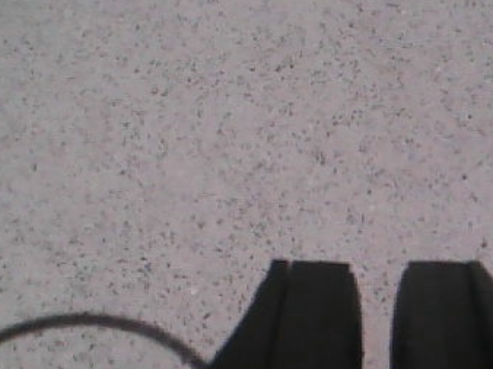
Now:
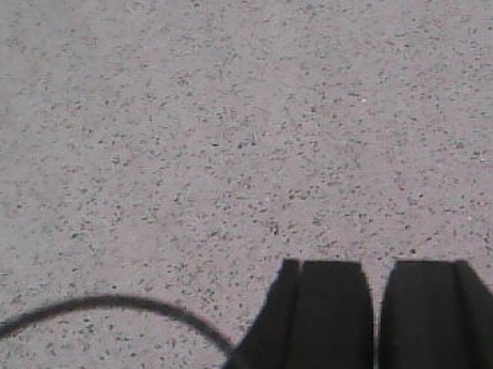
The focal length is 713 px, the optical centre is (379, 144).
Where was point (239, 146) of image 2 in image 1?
[277, 69]
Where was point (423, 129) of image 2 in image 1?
[469, 41]
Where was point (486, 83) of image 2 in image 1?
out of view
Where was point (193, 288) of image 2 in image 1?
[245, 223]
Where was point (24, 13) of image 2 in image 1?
out of view
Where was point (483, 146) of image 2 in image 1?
out of view
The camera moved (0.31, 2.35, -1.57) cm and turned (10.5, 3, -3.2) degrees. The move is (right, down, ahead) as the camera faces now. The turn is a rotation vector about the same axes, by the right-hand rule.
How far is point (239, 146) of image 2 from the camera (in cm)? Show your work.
In image 1: (277, 69)
Lens distortion: small
With the camera's turn undone = (277, 69) rotated by (-10.5, -3, 3.2) degrees = (240, 193)
Shift in y = 193 - 146 = 47 px
Pixels from centre = 193 - 144 = 49 px
Depth = (focal length * move down - pixels from centre * move ahead) / shift = (713 * 2.35 - 49 * (-1.57)) / 47 = (1675.55 - (-76.93)) / 47 = 1752.48 / 47 = 37.3 cm
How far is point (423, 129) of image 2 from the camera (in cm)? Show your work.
In image 1: (469, 41)
Lens distortion: small
With the camera's turn undone = (469, 41) rotated by (-10.5, -3, 3.2) degrees = (432, 177)
Shift in y = 177 - 129 = 48 px
Pixels from centre = 177 - 144 = 33 px
Depth = (focal length * move down - pixels from centre * move ahead) / shift = (713 * 2.35 - 33 * (-1.57)) / 48 = (1675.55 - (-51.81)) / 48 = 1727.36 / 48 = 36.0 cm
